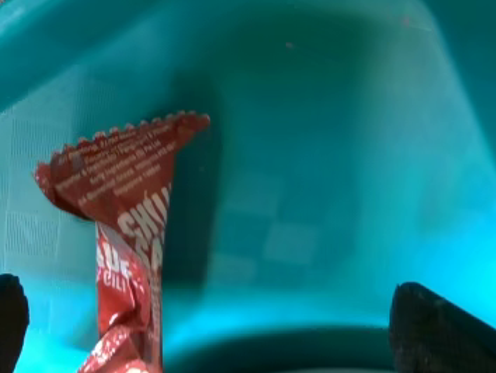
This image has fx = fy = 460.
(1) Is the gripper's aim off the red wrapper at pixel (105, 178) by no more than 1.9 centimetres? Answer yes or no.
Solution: no
